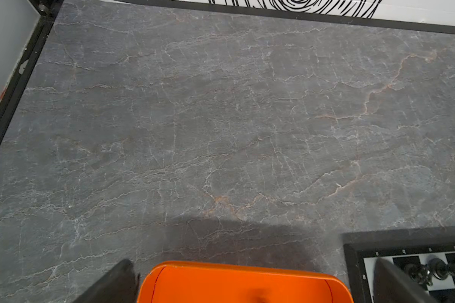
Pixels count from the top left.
- To point the jaws dead-on at the orange tray at (x=342, y=291), how much should they move horizontally and vertically in the gripper's frame in millimeters? Use a full sentence.
- The alignment correction needed for the orange tray at (x=342, y=291) in the gripper's frame is 82 mm right and 144 mm down.
- The orange tray at (x=342, y=291) is how far from the camera in millimeters? Use a full sentence.
- The photo places the orange tray at (x=342, y=291) at a depth of 234 mm.
